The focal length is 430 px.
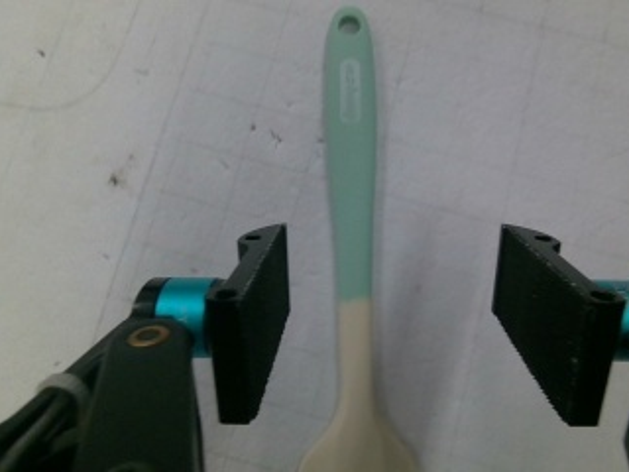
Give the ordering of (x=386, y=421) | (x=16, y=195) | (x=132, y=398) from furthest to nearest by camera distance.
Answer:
(x=16, y=195), (x=386, y=421), (x=132, y=398)

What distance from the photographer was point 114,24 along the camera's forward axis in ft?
0.55

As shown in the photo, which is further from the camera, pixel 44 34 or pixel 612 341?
pixel 44 34

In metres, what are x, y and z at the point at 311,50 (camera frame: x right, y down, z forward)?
(-0.001, -0.070, 0.160)

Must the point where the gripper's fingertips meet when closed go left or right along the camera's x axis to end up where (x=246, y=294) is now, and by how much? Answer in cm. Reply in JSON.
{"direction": "left", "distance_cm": 3.1}

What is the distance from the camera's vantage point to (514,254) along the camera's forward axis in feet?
0.30

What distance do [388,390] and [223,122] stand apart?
111 mm

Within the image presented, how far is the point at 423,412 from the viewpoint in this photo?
0.14m

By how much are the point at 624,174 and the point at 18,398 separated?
22.4 centimetres

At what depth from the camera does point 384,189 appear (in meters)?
0.15

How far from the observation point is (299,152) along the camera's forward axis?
15.5 centimetres

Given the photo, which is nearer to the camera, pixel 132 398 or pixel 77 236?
pixel 132 398

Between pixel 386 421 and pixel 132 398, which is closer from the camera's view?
pixel 132 398

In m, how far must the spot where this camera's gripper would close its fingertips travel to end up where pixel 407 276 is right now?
0.04

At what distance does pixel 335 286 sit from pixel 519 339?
70 millimetres

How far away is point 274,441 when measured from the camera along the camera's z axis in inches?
5.61

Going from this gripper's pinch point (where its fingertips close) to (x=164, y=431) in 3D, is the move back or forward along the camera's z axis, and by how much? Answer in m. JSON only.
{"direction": "back", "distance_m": 0.061}

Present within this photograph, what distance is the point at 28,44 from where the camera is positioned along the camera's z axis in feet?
0.56

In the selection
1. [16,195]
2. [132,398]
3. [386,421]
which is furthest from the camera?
[16,195]

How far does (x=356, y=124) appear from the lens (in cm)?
15.3

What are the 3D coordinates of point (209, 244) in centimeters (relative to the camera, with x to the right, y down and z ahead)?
(-3.6, 0.3, 15.3)

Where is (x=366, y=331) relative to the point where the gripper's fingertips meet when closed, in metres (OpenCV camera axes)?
(-0.002, 0.025, 0.032)

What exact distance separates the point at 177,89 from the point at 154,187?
0.04 meters

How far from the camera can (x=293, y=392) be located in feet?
0.47

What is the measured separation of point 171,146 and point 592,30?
16.4 cm

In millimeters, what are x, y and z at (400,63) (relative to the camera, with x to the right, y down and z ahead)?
(32, -64, 157)

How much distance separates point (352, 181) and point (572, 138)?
0.08 metres
